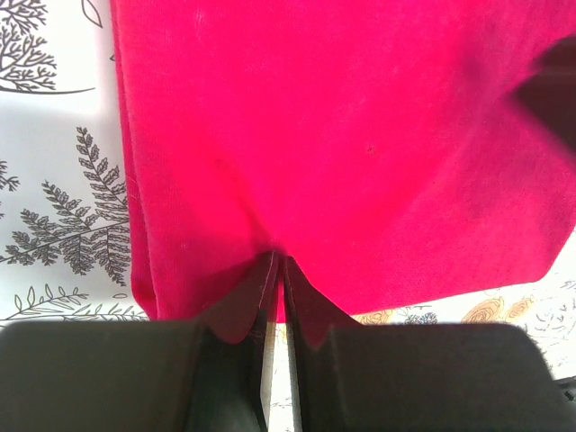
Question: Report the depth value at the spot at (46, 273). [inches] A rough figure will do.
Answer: 5

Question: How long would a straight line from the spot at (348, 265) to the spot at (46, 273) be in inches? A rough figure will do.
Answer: 5

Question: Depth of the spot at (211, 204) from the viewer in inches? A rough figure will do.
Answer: 5

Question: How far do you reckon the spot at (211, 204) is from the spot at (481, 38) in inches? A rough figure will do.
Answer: 5

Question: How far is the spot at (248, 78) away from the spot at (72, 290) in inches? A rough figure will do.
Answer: 4

